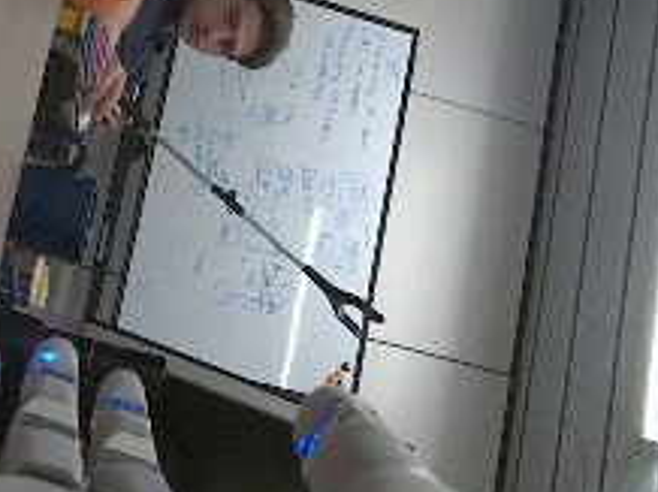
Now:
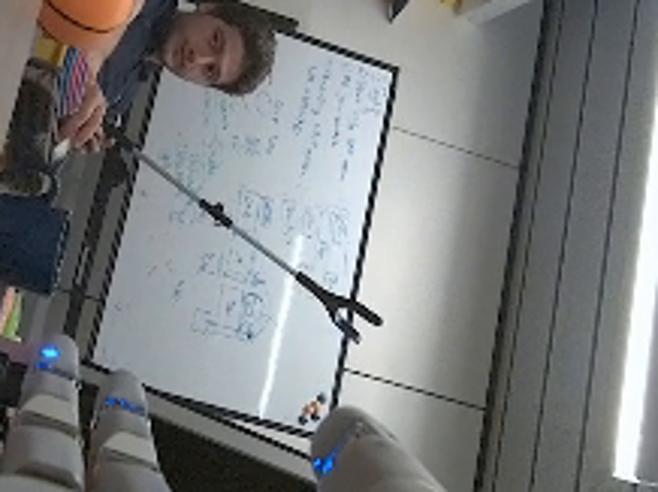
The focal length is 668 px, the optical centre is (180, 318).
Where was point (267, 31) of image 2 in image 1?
[284, 1]
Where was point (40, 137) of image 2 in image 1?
[66, 105]
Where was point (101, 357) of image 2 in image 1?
[126, 328]
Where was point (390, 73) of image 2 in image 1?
[410, 36]
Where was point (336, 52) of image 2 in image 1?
[354, 16]
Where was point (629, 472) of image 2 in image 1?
out of view
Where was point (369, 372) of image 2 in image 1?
[392, 340]
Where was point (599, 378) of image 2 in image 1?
[627, 341]
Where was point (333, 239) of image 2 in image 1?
[354, 208]
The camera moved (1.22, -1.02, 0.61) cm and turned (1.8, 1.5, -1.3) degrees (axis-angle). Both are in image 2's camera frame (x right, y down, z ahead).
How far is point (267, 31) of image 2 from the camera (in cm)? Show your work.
Same point in image 1: (284, 1)
Lens distortion: small, but non-square pixels can throw off triangulation
Estimated depth ~ 159.7 cm
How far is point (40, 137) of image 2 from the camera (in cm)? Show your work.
Same point in image 1: (66, 105)
Lens distortion: small, but non-square pixels can throw off triangulation
Estimated depth ~ 65.1 cm
